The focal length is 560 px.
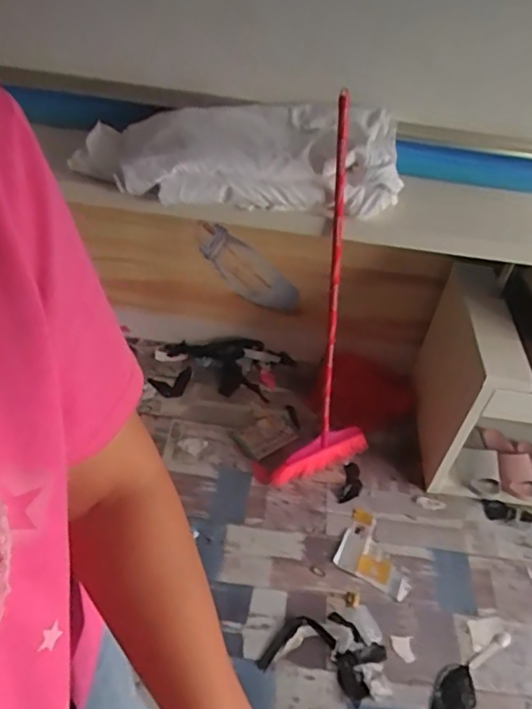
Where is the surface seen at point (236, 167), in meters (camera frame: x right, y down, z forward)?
(-0.066, -0.415, 1.239)

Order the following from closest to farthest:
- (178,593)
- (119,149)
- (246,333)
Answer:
(178,593), (119,149), (246,333)

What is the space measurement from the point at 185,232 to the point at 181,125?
18.97 inches

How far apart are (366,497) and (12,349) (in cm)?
150.3

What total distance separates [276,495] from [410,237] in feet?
2.658

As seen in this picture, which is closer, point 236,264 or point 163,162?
point 163,162

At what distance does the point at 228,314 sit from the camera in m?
1.935

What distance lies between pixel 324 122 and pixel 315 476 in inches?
38.59

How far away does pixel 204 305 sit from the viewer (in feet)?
6.280

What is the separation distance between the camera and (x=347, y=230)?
4.277 feet

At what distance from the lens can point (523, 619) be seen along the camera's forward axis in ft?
4.623

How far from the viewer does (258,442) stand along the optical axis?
1.739m

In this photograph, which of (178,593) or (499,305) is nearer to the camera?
(178,593)

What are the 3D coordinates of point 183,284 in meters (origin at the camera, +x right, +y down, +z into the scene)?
(-0.278, -0.234, 1.876)

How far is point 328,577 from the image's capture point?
143.7cm

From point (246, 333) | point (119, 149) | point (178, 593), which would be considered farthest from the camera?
point (246, 333)

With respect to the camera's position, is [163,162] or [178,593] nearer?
[178,593]

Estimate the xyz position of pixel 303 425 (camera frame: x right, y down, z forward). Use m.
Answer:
(0.123, 0.235, 1.842)

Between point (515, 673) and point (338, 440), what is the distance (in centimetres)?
71.6

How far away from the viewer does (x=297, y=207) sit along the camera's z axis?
127.4 centimetres

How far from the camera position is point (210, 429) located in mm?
1750

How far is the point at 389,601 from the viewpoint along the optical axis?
1408mm

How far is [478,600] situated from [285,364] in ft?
3.180
